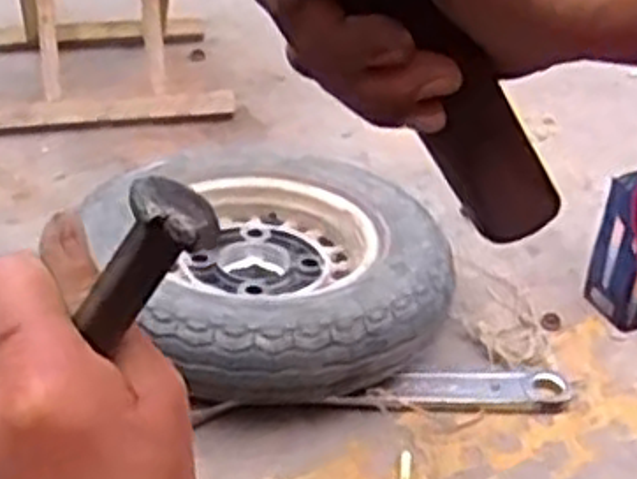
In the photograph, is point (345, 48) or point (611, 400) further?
point (611, 400)

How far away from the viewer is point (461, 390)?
0.867 meters

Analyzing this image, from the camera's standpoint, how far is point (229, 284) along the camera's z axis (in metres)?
0.914

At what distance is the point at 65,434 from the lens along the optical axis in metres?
0.252

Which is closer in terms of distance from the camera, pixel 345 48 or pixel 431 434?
pixel 345 48

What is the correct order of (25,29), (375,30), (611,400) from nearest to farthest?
(375,30), (611,400), (25,29)

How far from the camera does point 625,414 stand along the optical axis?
86.0 cm

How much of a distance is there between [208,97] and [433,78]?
3.028 ft

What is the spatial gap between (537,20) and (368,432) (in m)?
0.569

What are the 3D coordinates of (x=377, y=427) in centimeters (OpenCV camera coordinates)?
(4.7, 15.0, 83.8)

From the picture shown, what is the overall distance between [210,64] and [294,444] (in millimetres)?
709

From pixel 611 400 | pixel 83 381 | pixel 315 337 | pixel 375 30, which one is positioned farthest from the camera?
pixel 611 400

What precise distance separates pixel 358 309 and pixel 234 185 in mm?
242

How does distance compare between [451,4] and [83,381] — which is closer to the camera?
[83,381]

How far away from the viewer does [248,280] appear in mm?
927

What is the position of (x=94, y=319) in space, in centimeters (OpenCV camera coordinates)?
(-5.8, 2.1, 26.6)

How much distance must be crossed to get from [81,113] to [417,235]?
0.483 m

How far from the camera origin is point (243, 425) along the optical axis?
822mm

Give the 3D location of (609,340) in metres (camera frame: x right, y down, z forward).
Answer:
(0.248, 0.087, 0.915)

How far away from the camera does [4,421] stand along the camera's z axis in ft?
0.815

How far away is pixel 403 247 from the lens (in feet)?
2.897

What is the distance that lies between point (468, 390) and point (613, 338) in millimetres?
143

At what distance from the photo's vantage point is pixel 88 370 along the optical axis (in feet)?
0.863
